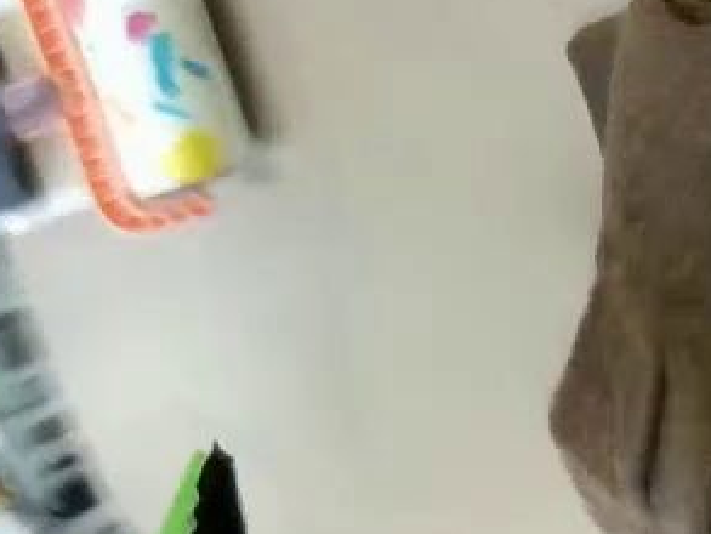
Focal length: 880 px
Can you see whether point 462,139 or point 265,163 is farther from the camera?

point 265,163

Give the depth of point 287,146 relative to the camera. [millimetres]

345

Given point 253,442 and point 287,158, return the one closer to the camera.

point 287,158

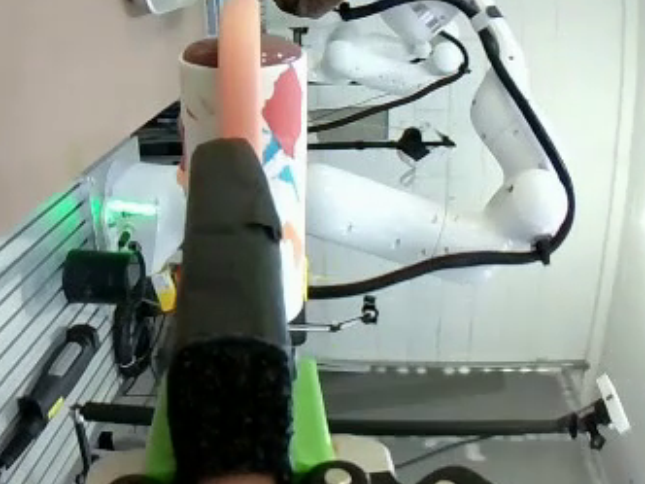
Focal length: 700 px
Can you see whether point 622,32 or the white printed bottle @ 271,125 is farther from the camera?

point 622,32

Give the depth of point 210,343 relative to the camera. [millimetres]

105

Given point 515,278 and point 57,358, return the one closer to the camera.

point 57,358

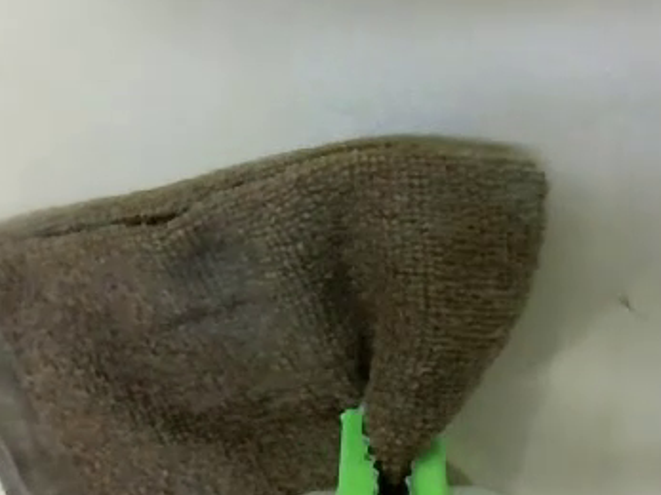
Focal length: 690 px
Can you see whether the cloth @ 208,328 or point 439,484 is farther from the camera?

cloth @ 208,328

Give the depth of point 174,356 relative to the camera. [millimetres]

150

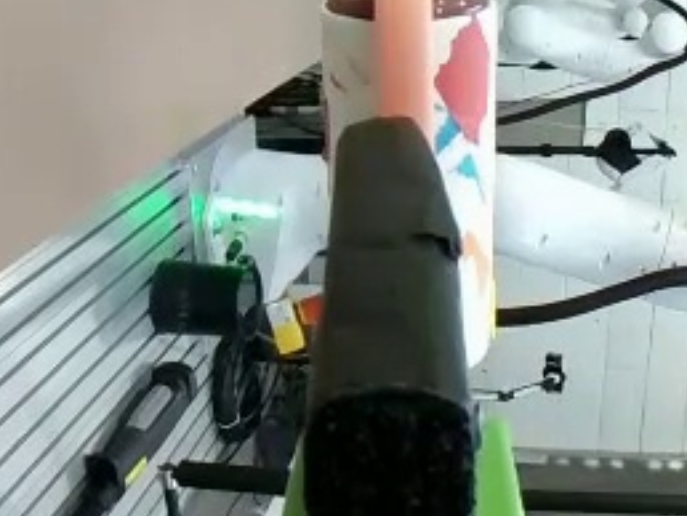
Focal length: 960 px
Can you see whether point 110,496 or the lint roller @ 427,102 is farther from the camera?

point 110,496

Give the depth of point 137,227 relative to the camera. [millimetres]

964

